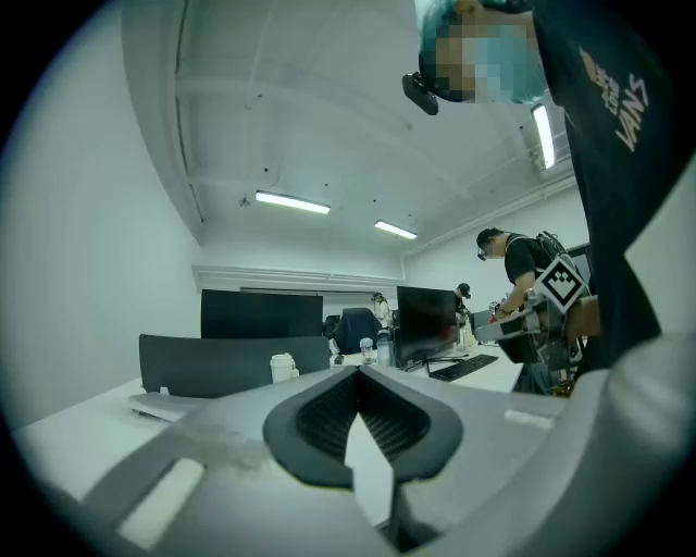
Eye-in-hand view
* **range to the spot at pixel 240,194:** 253 centimeters
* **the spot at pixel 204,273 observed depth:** 252 centimeters
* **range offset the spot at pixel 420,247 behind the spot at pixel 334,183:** 127 centimeters
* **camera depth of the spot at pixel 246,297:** 70 centimeters
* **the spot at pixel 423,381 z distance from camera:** 8 centimeters
